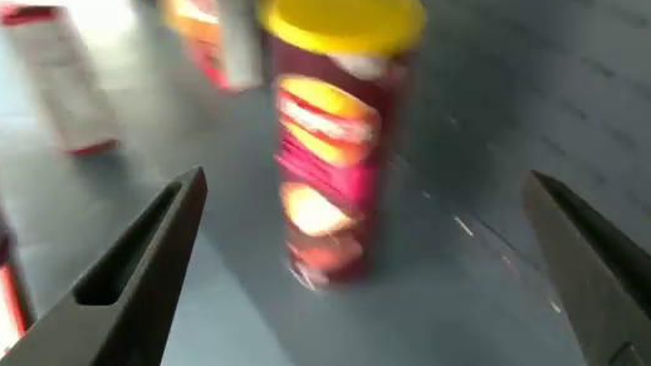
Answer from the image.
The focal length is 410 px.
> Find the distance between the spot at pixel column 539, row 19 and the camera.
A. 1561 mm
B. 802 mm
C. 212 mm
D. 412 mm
C.
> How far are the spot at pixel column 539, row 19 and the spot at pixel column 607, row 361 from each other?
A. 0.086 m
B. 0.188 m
B.
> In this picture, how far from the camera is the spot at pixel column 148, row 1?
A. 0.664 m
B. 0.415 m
A.
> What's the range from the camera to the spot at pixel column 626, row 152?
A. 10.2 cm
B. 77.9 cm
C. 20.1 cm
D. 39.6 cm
C.
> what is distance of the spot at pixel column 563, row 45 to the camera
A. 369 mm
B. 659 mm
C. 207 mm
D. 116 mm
C.
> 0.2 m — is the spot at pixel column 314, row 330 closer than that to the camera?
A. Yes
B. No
B.
